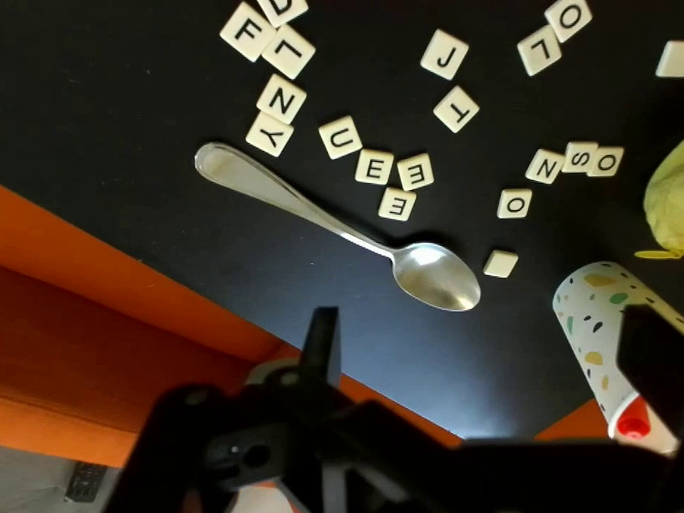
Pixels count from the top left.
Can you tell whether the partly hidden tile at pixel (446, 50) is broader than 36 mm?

no

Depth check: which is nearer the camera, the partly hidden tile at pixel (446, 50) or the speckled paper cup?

the partly hidden tile

